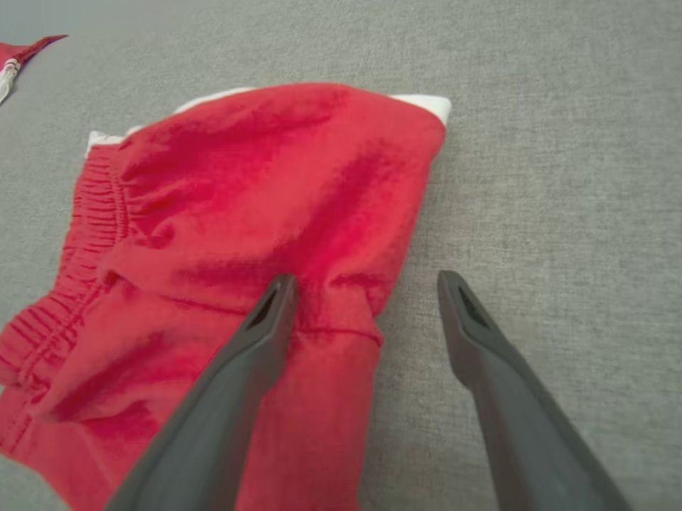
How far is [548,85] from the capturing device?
14.1 centimetres

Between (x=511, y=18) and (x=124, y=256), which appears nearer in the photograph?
(x=124, y=256)

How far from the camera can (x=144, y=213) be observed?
128 millimetres

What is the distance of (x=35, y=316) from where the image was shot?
13.3cm

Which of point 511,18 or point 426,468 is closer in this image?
point 426,468

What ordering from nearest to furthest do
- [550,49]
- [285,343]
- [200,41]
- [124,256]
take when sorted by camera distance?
[285,343], [124,256], [550,49], [200,41]

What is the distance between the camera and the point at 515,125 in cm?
13.8

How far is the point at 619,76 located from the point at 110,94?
0.309m

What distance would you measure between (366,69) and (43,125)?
26.6 cm

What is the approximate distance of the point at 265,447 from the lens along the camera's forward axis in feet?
0.309

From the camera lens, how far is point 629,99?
12.7 centimetres

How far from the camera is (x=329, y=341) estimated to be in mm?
102

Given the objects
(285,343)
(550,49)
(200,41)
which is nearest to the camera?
(285,343)

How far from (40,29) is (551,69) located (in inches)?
40.50

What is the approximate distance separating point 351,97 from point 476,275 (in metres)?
0.074

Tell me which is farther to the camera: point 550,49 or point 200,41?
point 200,41

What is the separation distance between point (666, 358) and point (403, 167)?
9.6cm

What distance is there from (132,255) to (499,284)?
123 mm

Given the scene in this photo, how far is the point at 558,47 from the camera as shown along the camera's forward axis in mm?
147

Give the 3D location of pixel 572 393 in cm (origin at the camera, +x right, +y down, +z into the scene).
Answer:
(6.8, 4.1, 10.0)

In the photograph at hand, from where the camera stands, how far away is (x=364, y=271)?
0.344ft

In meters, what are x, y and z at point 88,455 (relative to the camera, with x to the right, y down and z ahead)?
(-0.085, 0.068, 0.118)

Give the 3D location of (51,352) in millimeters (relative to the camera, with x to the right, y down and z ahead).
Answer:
(-106, 36, 128)
